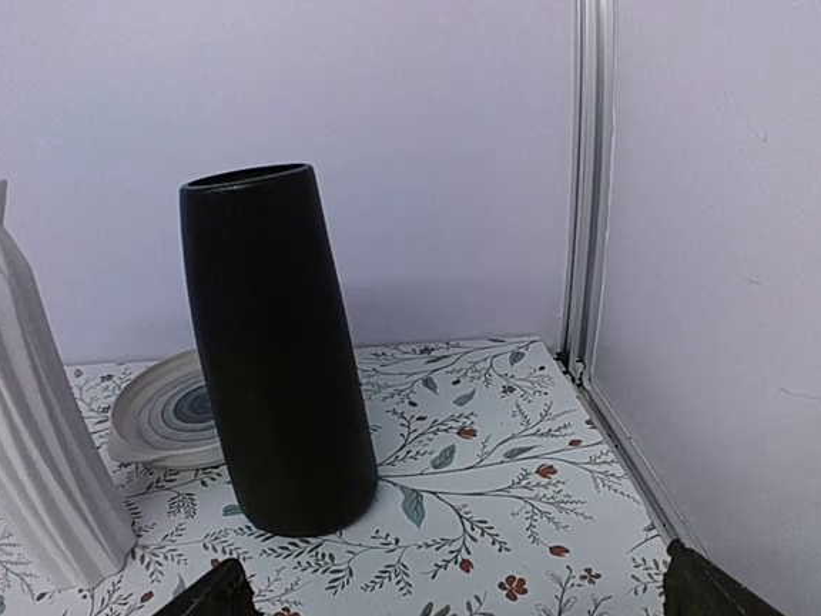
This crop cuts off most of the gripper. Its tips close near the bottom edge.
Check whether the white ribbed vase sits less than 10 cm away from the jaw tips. No
